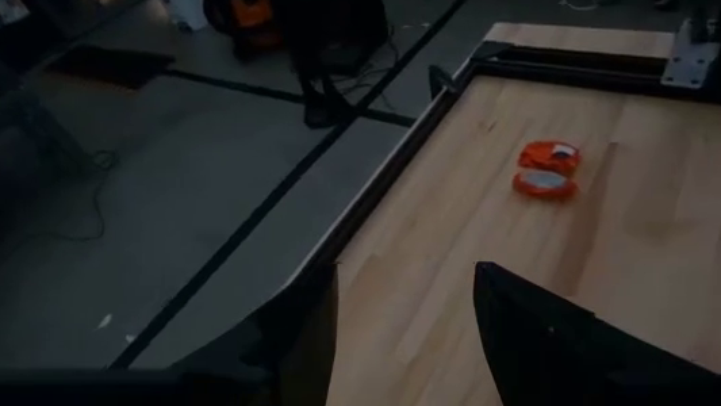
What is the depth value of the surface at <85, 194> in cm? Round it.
roughly 241 cm
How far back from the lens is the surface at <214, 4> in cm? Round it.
roughly 298 cm
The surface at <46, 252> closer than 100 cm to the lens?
no
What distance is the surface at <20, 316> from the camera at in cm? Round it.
roughly 189 cm
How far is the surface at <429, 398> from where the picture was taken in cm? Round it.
roughly 43 cm
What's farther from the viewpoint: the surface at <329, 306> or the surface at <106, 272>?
the surface at <106, 272>
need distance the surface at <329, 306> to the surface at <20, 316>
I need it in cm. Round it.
roughly 236 cm
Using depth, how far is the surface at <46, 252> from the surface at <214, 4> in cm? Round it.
roughly 187 cm
